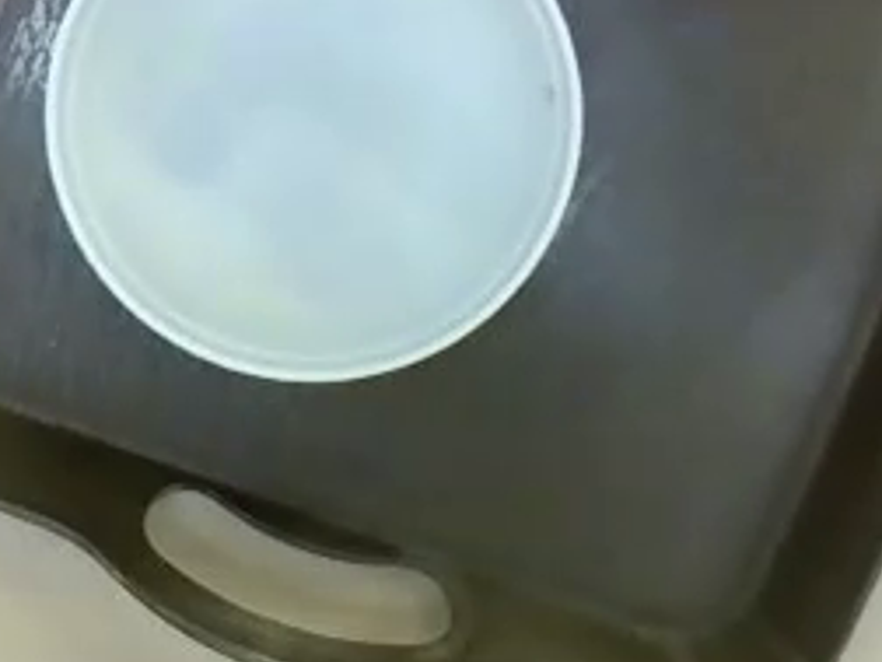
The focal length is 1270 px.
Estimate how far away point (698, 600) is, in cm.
34.4
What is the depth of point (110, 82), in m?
0.26
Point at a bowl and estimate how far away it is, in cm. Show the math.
Pixel: (313, 113)
Opposite edges: (43, 117), (582, 117)
Size in the image = 582 − 43 = 539 px
Real size ≈ 11.4 cm
Distance from the camera = focal length × real size / size in the image = 1270 × 11.4 / 539 = 26.9 cm
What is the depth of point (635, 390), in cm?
33.0
